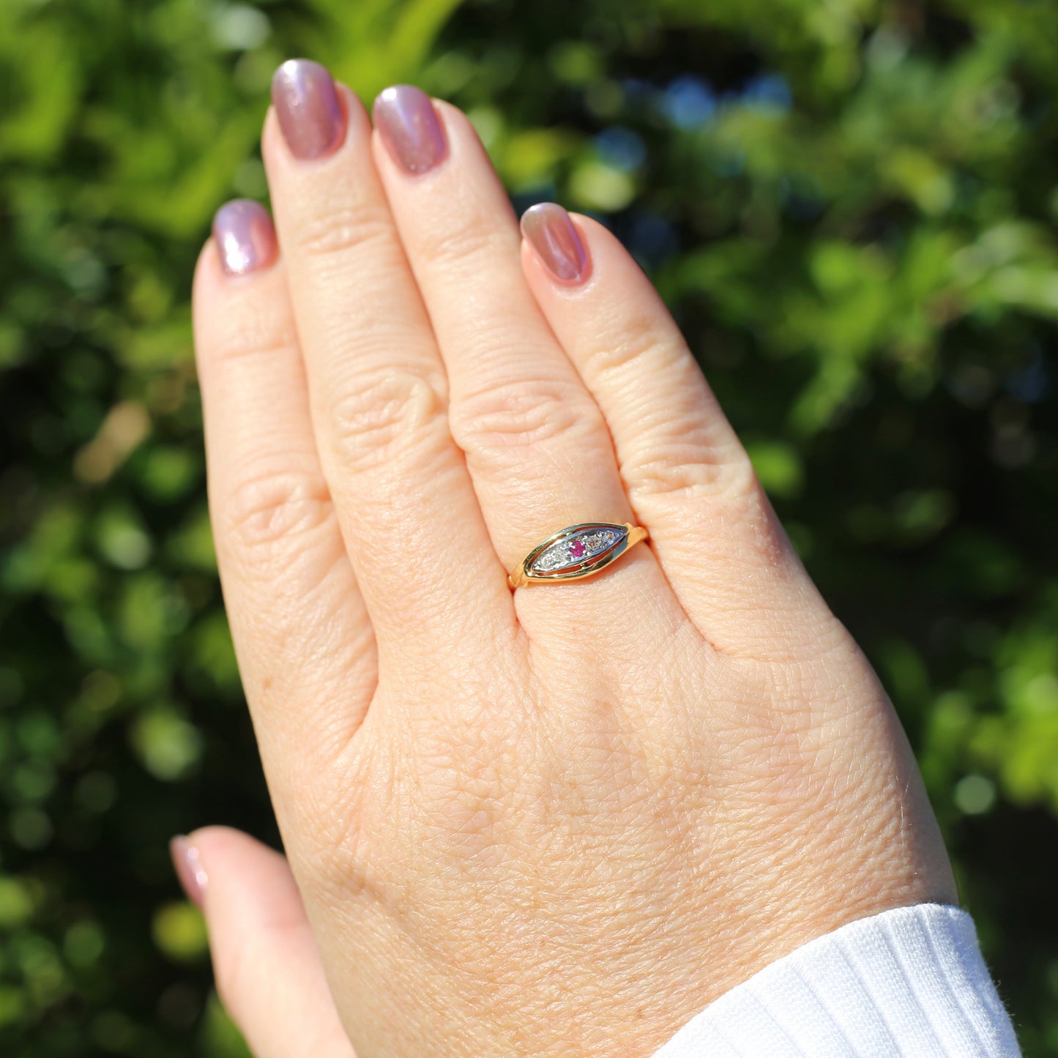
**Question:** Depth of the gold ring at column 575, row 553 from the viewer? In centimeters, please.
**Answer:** The depth is 19.8 centimeters.

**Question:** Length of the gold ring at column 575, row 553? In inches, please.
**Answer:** Looks like 0.8 inches.

